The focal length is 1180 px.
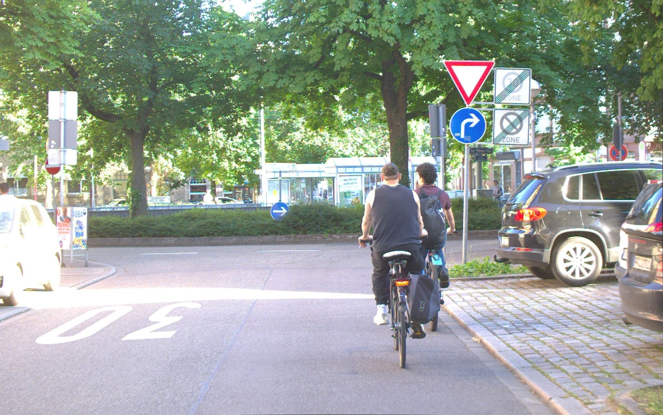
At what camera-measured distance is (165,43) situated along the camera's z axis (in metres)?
37.0

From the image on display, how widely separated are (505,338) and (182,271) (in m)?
11.5

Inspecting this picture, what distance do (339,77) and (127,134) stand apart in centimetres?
903

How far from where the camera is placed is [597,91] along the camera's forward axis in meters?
39.3

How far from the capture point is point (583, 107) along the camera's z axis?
128 ft

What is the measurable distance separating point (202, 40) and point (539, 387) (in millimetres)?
29333

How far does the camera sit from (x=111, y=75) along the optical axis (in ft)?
120

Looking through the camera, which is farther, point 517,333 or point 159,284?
point 159,284

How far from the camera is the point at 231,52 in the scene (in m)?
35.1

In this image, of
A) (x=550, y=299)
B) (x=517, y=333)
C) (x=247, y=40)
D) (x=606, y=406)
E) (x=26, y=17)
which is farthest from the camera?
(x=247, y=40)

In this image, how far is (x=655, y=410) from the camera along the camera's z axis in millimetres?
7414

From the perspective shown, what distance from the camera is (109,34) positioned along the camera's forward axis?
36.5 metres

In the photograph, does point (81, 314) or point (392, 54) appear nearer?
point (81, 314)

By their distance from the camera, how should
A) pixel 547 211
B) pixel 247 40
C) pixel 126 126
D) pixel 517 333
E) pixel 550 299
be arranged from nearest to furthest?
pixel 517 333 → pixel 550 299 → pixel 547 211 → pixel 247 40 → pixel 126 126

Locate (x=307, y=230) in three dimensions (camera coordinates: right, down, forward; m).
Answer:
(-0.67, 0.82, 35.95)

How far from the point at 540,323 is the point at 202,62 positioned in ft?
91.1

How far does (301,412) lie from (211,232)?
28.7 meters

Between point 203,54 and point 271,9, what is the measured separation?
480 cm

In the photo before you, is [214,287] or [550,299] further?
[214,287]

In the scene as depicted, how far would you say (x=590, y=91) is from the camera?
39.3 metres

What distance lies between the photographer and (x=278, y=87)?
3799cm

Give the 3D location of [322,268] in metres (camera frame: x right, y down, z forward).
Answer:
(-0.13, 1.23, 22.58)

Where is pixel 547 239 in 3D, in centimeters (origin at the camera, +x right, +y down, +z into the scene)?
(297, 49, 1610)
